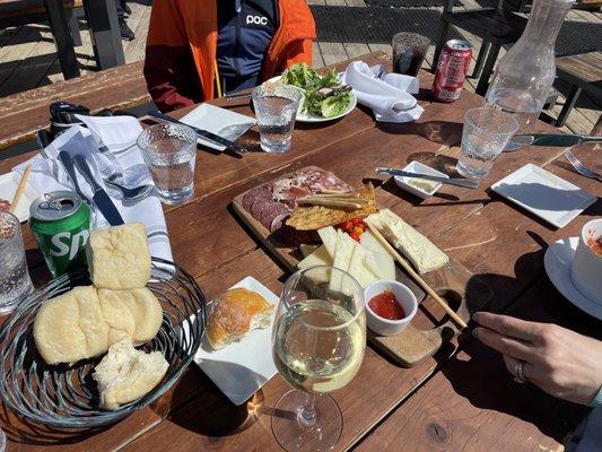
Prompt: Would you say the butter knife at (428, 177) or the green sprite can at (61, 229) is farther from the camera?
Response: The butter knife is more distant.

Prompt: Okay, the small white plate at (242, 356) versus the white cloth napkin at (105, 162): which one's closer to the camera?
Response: The small white plate is nearer the lens.

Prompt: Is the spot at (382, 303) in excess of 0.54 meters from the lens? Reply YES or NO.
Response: YES

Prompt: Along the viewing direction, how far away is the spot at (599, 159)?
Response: It's about 1.007 meters away.

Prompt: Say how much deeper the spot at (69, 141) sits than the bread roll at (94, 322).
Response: Roughly 0.234 meters farther from the camera.

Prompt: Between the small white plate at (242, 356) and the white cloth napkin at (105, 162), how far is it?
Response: ~0.371 meters

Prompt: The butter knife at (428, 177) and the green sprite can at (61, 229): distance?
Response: I get 0.497 meters.

